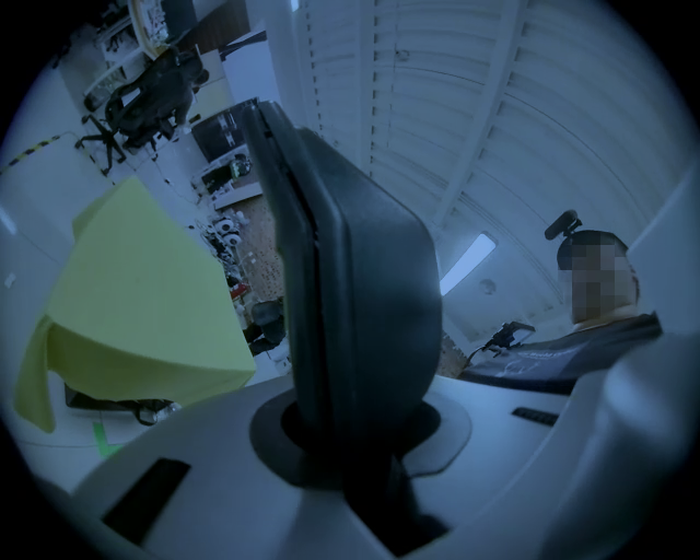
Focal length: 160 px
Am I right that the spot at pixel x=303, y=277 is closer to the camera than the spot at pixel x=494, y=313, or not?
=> Yes.
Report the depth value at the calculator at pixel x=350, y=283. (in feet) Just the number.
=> 0.2
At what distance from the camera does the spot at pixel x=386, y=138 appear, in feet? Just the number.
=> 5.8
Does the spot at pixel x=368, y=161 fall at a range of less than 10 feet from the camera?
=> Yes.
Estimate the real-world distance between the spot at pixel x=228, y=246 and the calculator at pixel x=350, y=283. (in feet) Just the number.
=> 14.5
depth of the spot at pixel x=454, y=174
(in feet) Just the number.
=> 4.2
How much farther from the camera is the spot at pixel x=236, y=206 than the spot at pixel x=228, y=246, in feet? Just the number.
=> 2.5
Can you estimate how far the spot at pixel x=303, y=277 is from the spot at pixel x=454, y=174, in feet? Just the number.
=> 6.1
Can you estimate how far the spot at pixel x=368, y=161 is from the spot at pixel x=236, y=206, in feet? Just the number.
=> 13.3
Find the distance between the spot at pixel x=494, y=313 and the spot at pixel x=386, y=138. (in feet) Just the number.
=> 9.4
